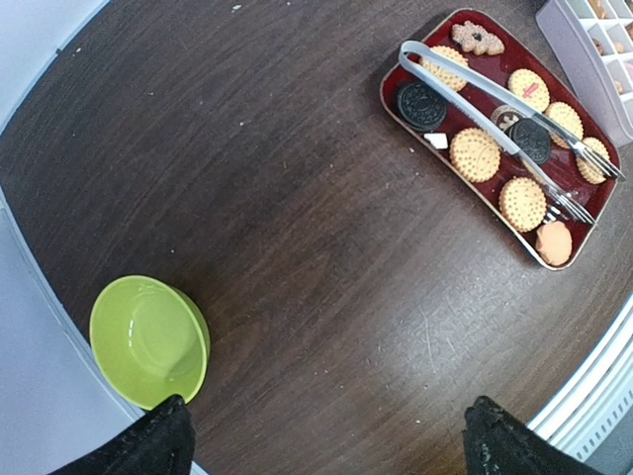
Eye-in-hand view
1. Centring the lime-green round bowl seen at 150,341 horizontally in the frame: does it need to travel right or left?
right
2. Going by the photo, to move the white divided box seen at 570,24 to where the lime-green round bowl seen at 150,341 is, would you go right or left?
left
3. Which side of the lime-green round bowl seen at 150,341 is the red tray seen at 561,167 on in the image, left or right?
right
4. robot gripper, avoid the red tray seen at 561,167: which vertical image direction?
down
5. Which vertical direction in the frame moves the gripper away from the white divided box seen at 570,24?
down
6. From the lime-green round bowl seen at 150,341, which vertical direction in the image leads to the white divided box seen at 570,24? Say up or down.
up
